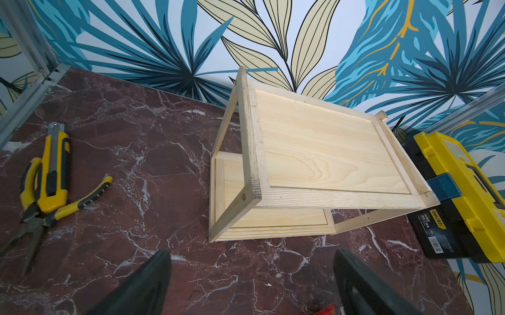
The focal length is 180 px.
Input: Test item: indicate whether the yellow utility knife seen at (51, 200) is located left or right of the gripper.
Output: Left.
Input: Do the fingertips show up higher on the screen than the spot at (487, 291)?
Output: Yes.
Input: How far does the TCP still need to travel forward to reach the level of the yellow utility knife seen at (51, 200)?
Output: About 0.149m.
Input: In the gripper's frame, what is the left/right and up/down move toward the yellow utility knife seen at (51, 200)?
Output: Left by 0.305m, down by 0.089m.
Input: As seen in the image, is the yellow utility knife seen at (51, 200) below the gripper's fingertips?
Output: No.
